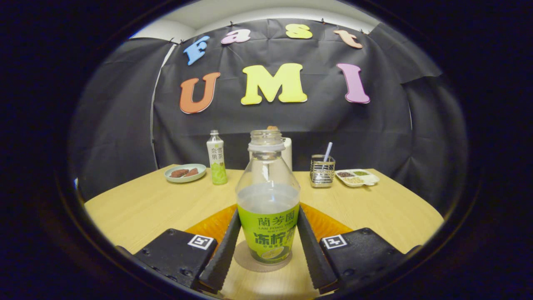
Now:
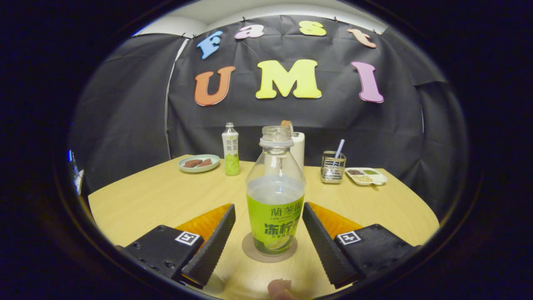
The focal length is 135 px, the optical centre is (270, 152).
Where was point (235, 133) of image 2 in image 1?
[220, 141]
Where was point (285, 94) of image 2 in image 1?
[270, 99]
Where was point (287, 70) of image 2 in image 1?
[272, 74]
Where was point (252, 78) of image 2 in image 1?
[237, 84]
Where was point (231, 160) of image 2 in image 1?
[217, 169]
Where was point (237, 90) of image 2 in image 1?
[223, 96]
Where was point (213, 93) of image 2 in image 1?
[198, 100]
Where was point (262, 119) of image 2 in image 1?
[247, 126]
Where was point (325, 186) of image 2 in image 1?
[315, 190]
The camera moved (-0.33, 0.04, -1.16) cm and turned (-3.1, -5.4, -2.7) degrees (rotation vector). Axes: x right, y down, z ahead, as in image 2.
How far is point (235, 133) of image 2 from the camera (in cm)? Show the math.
Same point in image 1: (220, 141)
Lens distortion: small
Corrected for the turn = (220, 141) rotated by (3.1, 5.4, 2.7) degrees = (234, 132)
Disparity in x = 234 - 235 = -1 px, too small to triangulate
Estimated depth ≈ 45.3 cm
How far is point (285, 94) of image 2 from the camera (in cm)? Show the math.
Same point in image 1: (270, 99)
Lens distortion: too large to triangulate
Estimated depth ≈ 62.2 cm
